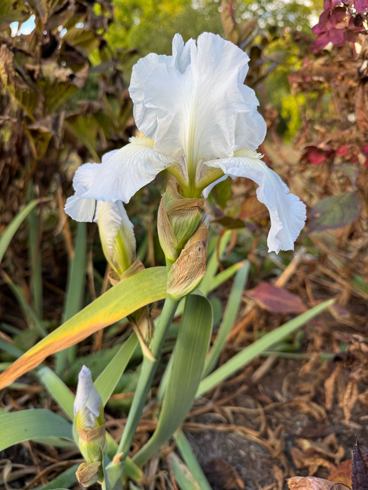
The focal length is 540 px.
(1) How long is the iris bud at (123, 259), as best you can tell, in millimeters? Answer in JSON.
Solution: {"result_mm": 98}
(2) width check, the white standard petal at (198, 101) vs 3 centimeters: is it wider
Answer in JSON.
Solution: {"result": true}
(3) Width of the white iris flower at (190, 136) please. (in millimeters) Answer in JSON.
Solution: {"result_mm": 115}
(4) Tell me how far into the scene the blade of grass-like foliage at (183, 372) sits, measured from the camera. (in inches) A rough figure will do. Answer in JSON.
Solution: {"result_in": 14}
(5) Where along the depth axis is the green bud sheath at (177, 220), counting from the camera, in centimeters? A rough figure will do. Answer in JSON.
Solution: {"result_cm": 29}
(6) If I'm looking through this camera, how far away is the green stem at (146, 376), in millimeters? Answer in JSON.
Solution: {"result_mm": 323}
